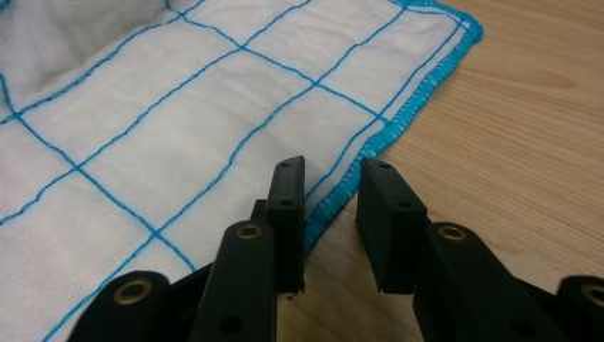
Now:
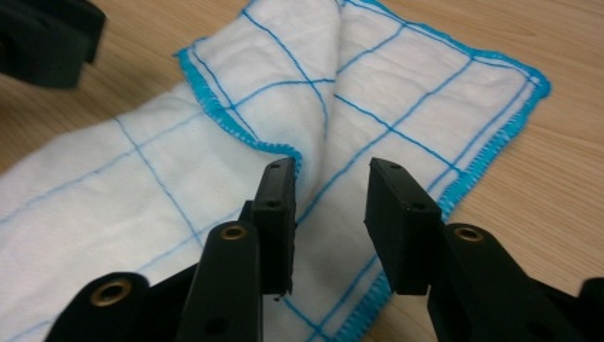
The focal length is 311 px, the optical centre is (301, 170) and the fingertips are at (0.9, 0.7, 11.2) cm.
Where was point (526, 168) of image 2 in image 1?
[455, 113]
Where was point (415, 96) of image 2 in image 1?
[342, 48]
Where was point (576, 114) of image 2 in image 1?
[507, 57]
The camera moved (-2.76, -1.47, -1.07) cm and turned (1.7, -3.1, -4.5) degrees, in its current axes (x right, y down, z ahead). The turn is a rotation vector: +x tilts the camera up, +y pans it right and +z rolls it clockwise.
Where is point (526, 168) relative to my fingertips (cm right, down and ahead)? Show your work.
Match in image 1: (455, 113)
Lens distortion: small
Corrected for the turn = (455, 113) rotated by (-1.7, 3.1, 4.5) degrees = (480, 134)
Shift in x = 480 − 526 = -46 px
Pixels from centre = 480 − 301 = 179 px
Depth = (focal length × move right − pixels from centre × move ahead) / shift = (311 × (-2.76) − 179 × (-1.07)) / (-46) = (-858.36 − (-191.53)) / (-46) = -666.83 / (-46) = 14.5 cm
Right of the camera = (x − centre x) × depth / focal length = (526 − 301) × 14.5 / 311 = 10.5 cm
Down from the camera = (y − centre y) × depth / focal length = (168 − 170) × 14.5 / 311 = -0.1 cm
Offset = (right, down, depth) − fingertips = (10.5, -0.1, 14.5) − (0.9, 0.7, 11.2) = (9.6, -0.8, 3.3) cm
Between the fingers? no
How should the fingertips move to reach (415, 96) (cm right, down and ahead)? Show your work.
Match in image 1: (342, 48)
Lens distortion: small
Corrected for the turn = (342, 48) rotated by (-1.7, 3.1, 4.5) degrees = (368, 62)
Shift in x = 368 − 415 = -47 px
Pixels from centre = 368 − 301 = 67 px
Depth = (focal length × move right − pixels from centre × move ahead) / shift = (311 × (-2.76) − 67 × (-1.07)) / (-47) = (-858.36 − (-71.69)) / (-47) = -786.67 / (-47) = 16.7 cm
Right of the camera = (x − centre x) × depth / focal length = (415 − 301) × 16.7 / 311 = 6.1 cm
Down from the camera = (y − centre y) × depth / focal length = (96 − 170) × 16.7 / 311 = -4.0 cm
Offset = (right, down, depth) − fingertips = (6.1, -4.0, 16.7) − (0.9, 0.7, 11.2) = (5.2, -4.7, 5.5) cm
Between the fingers? no
